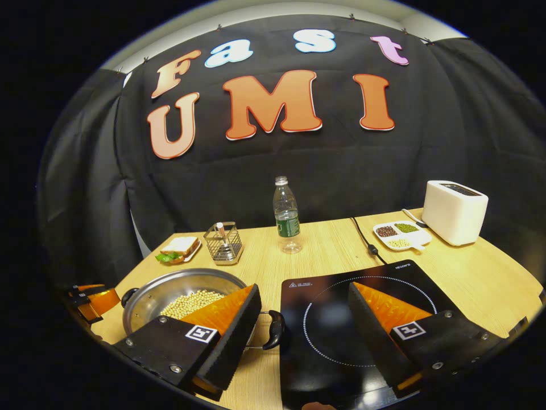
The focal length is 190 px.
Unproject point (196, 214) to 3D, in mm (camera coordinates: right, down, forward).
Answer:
(-350, 46, 774)

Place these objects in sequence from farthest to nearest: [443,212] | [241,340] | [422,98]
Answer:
[422,98]
[443,212]
[241,340]

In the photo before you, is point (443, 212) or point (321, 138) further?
point (321, 138)

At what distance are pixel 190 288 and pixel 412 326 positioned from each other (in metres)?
0.430

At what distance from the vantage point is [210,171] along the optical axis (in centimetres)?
70.9

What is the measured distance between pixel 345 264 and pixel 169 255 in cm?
54.0

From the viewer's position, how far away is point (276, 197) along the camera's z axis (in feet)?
1.587

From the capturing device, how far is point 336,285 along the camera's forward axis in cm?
27.9

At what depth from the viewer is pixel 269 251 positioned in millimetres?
541

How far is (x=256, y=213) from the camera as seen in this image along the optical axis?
76.9 cm

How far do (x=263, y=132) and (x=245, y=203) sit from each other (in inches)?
13.07

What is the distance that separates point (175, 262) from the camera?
50.7cm

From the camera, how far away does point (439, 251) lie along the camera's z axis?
322mm

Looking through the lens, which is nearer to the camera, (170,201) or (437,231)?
(437,231)

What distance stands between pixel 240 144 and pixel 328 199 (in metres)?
0.437

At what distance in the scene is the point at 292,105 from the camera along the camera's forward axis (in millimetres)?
605

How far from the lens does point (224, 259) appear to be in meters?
0.503

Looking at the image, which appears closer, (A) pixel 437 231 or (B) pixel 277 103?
(A) pixel 437 231

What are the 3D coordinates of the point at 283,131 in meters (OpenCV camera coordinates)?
(0.032, -0.322, 0.649)

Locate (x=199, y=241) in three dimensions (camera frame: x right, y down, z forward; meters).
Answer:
(-0.285, 0.153, 0.647)

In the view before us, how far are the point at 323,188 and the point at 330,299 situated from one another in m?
0.539

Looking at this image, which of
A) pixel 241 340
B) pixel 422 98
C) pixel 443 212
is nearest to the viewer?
pixel 241 340

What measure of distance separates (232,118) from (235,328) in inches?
28.82
